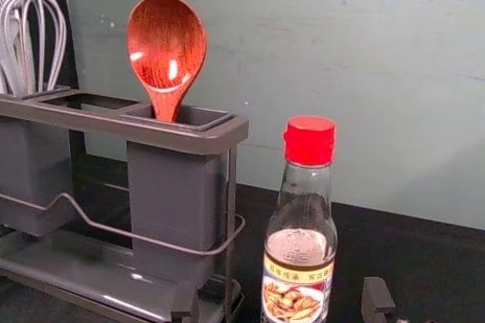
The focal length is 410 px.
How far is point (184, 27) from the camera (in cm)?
29.4
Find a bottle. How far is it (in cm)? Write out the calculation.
Location: (297, 281)
Edge pixels: (265, 236), (337, 245)
Size in pixels = sqrt((337 - 265)^2 + (245 - 236)^2) = 73 px
True size: about 4.5 cm
Depth = focal length * true size / size in pixels = 410 * 4.5 / 73 = 25.3 cm
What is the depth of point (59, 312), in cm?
31.6
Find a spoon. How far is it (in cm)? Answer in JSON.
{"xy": [167, 46], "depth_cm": 29.9}
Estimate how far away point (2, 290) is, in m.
0.336
